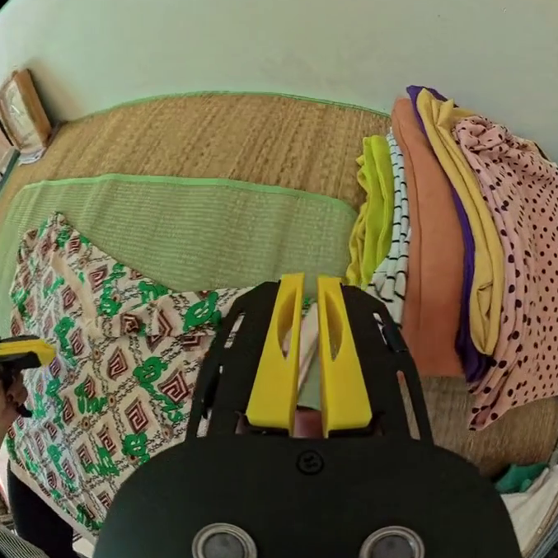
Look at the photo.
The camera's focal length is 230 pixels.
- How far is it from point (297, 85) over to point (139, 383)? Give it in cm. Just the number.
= 52.1
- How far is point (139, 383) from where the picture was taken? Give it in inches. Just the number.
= 9.5
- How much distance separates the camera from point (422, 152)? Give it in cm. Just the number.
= 17.7
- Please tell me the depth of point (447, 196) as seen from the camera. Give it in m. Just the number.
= 0.153
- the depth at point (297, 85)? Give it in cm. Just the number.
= 33.4
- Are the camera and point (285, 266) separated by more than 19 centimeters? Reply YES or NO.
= YES
